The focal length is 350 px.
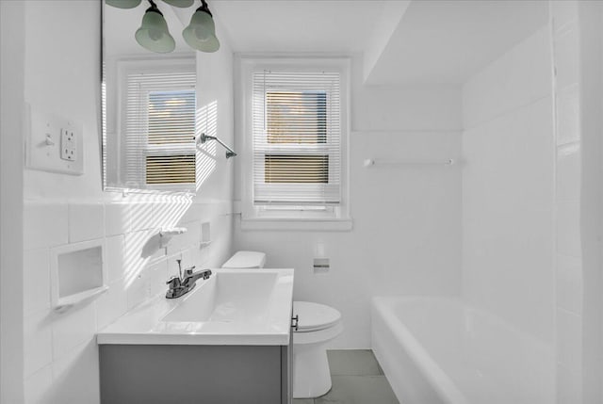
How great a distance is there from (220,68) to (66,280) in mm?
1681

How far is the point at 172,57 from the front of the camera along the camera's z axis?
1.37 meters

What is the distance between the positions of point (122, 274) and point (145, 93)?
59cm

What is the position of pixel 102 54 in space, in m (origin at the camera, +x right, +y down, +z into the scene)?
(-0.54, -0.40, 0.94)

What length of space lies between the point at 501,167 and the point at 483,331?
106 centimetres

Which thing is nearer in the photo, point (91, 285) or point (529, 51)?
point (91, 285)

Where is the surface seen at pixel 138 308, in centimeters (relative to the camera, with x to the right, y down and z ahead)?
(-52, 34, 111)

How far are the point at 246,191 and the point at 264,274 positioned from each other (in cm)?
105

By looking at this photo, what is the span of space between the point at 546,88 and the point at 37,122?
210 cm

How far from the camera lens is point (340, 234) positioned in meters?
2.62

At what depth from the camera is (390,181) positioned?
2.62 m

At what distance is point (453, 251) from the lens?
265 centimetres

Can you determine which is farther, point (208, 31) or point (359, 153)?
point (359, 153)

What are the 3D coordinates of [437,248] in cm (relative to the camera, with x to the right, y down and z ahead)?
(103, 35, 264)

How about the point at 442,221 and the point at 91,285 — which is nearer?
the point at 91,285

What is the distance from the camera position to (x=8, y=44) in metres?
0.61

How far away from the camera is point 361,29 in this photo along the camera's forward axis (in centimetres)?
230

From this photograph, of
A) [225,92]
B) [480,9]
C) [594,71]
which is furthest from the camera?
[225,92]

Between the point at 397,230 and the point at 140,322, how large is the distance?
2027 mm

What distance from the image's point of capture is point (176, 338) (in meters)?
0.90

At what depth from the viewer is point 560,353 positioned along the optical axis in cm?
87

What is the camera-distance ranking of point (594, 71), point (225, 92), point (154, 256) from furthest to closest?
1. point (225, 92)
2. point (154, 256)
3. point (594, 71)

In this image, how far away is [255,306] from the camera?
161 cm
